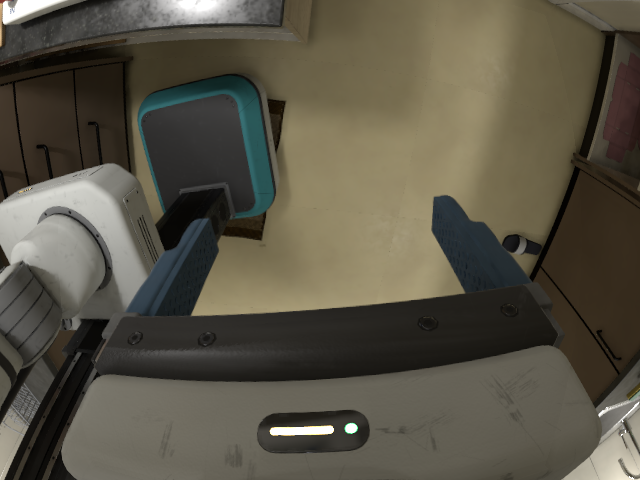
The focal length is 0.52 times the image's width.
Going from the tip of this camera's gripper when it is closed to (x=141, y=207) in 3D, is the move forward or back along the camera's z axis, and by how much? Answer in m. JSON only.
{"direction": "forward", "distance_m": 0.305}

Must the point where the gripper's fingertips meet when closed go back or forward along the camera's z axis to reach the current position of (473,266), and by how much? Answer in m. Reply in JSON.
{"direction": "back", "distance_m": 0.053}

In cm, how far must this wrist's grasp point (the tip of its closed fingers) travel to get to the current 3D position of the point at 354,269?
142.2

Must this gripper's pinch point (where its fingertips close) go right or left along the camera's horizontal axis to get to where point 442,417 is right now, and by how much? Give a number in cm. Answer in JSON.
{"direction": "right", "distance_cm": 2.0}

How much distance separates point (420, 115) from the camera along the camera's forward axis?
1.196 metres

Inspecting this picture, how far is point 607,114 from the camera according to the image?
101.4 cm

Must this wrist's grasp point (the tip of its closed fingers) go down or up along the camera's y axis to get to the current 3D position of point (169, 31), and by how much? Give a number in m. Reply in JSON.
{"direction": "up", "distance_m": 0.500}

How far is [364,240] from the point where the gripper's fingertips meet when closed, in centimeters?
133.8

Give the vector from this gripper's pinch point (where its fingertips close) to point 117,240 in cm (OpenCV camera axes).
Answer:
(-30.1, 0.9, 26.7)

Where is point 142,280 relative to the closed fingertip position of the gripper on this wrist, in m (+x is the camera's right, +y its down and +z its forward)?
(-0.279, 0.072, 0.306)

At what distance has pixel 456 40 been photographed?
103.4 cm

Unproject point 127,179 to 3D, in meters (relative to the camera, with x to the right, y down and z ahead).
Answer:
(-0.296, -0.093, 0.449)

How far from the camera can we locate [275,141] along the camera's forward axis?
124.5cm

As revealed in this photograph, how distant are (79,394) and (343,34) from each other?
1.266m

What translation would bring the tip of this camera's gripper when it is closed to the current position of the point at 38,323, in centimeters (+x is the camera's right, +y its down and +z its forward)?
(-34.6, 11.0, 13.3)

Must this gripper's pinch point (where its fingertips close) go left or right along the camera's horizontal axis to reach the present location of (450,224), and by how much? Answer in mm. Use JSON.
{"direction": "right", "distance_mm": 54}

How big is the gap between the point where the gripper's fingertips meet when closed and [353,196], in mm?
1233

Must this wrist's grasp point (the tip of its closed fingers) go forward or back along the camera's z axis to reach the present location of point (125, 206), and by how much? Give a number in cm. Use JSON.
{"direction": "forward", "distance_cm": 26.2}

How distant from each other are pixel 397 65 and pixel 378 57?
0.254ft

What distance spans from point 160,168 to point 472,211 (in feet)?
4.265
